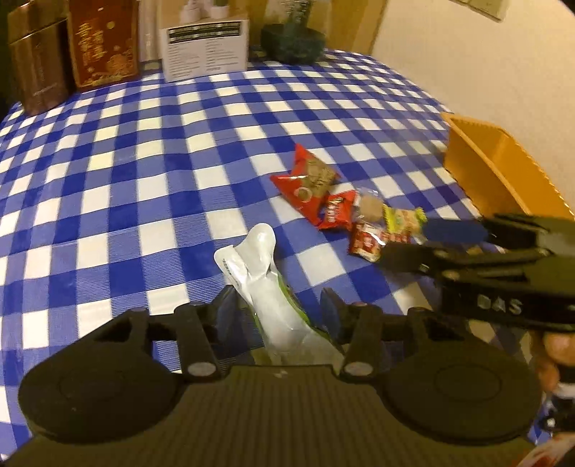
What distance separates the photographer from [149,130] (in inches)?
10.30

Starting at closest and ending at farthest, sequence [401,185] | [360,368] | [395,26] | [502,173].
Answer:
1. [360,368]
2. [401,185]
3. [502,173]
4. [395,26]

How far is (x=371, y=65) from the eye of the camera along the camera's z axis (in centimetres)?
52.1

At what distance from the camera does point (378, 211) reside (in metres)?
0.216

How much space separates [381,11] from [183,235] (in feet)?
2.325

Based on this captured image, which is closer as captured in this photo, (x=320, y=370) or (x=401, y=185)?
(x=320, y=370)

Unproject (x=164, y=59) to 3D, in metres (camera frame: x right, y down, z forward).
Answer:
(-0.170, -0.247, 0.313)

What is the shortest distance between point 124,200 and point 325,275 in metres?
0.172

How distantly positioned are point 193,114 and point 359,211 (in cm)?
22.1

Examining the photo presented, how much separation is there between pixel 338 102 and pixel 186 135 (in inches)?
8.84

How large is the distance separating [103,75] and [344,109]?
376mm

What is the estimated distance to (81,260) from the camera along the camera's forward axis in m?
0.159

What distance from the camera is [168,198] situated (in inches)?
8.17

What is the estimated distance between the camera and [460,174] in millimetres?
270

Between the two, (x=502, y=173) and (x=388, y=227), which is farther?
(x=502, y=173)

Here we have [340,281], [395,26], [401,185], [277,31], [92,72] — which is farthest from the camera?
[395,26]

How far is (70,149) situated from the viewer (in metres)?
0.227

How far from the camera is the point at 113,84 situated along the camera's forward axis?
324mm

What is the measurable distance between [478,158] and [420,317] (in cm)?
24.4

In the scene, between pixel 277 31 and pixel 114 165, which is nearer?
pixel 114 165

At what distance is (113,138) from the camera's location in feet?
0.804

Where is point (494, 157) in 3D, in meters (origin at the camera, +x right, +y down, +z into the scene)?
(0.362, -0.118, 0.334)

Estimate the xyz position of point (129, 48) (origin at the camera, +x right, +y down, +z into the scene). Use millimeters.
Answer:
(-227, -270, 292)
